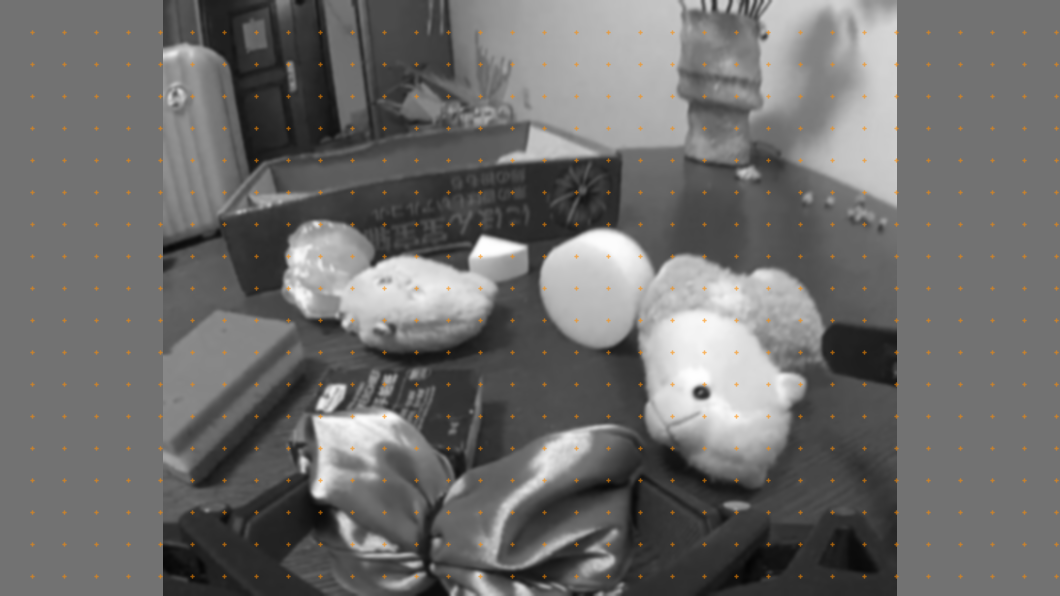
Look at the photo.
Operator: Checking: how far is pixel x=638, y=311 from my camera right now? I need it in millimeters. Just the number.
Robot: 246
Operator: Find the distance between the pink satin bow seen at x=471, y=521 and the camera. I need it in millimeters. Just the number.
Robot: 114
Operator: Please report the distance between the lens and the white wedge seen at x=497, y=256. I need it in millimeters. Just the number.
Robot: 342
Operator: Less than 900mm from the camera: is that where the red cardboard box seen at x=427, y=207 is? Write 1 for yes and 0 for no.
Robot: 1
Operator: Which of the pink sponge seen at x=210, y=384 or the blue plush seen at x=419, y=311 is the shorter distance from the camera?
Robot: pink sponge
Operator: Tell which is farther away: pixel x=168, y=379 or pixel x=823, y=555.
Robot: pixel x=168, y=379
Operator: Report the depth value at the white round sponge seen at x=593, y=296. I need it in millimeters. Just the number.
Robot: 256
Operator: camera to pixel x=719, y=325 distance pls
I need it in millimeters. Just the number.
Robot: 198
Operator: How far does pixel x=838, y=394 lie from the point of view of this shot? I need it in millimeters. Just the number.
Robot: 234
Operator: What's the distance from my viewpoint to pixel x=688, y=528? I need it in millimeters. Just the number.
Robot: 101
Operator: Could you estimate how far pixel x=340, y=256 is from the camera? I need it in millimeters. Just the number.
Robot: 291
